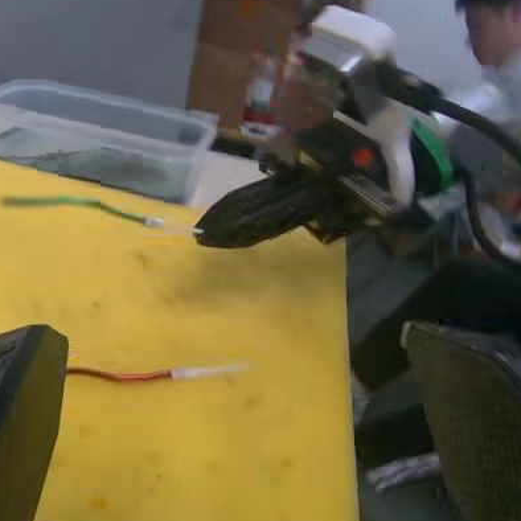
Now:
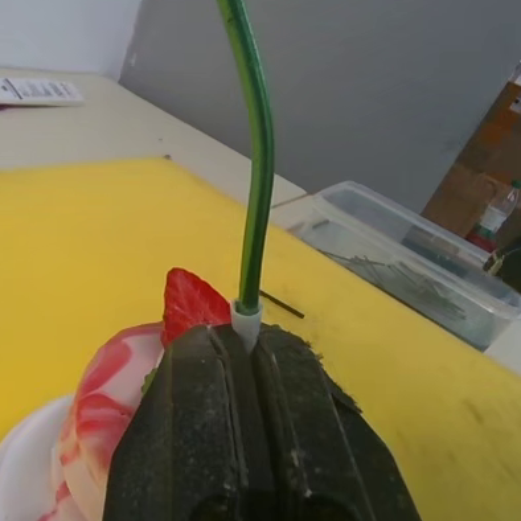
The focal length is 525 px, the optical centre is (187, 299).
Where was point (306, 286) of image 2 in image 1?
out of view
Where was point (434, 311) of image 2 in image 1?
[125, 179]
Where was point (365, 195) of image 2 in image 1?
[51, 88]
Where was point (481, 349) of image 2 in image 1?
[177, 201]
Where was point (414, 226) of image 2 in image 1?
[109, 105]
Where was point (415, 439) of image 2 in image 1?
[51, 303]
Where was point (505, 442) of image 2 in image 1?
[171, 275]
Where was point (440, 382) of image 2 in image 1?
[111, 242]
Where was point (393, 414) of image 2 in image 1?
[30, 287]
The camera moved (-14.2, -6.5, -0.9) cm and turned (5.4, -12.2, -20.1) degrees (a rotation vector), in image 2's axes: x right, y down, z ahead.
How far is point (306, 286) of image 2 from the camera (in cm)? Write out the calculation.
In image 1: out of view, so can't triangulate
Depth by eye ≈ 40.8 cm
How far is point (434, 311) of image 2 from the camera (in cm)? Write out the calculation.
In image 1: (125, 179)
Lens distortion: small
Without the rotation = (125, 179) rotated by (-5.4, 12.2, 20.1) degrees = (271, 234)
Shift in x = 271 − 434 = -163 px
Pixels from centre = 271 − 187 = 84 px
Depth = (focal length × move right − pixels from centre × move ahead) / shift = (525 × (-14.2) − 84 × (-0.9)) / (-163) = (-7455 − (-75.6)) / (-163) = -7379.4 / (-163) = 45.3 cm
